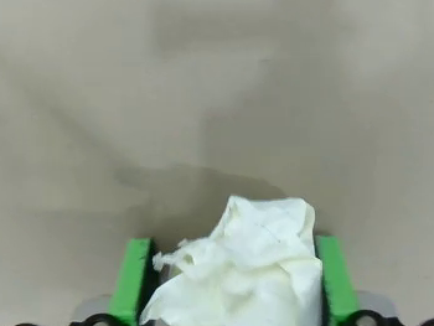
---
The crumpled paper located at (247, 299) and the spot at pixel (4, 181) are 9.7 centimeters apart.
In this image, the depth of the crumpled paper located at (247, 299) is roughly 11.6 centimeters.
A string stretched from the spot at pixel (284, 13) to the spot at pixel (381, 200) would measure 6.7 centimeters.
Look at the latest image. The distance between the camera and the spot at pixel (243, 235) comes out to 12.4 centimeters.
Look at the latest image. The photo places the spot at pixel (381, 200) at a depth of 14.0 centimeters.
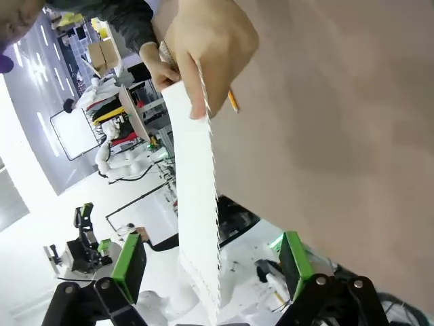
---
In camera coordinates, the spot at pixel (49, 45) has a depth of 455.1 centimeters.
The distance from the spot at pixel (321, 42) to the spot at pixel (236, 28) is 9.7 centimeters.
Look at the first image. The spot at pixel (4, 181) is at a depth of 15.2 centimeters.
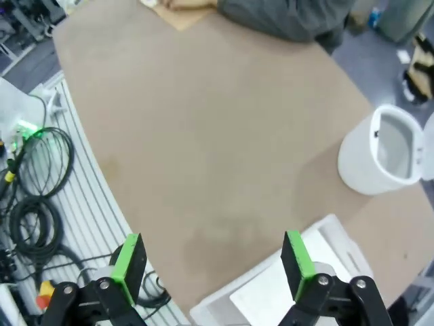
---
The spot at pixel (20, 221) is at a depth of 60.0 centimeters.
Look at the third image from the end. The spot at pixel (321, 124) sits 13.3 centimeters from the camera.
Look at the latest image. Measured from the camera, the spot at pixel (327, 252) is 42.9 centimeters away.
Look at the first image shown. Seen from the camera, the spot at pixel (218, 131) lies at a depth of 13.7 centimeters.
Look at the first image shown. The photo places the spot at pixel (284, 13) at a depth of 12.2 centimeters.
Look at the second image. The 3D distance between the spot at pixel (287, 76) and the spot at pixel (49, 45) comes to 674.5 centimeters.
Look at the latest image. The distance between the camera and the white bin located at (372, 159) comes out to 33.7 centimeters.
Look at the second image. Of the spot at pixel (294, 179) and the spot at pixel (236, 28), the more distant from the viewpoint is the spot at pixel (294, 179).
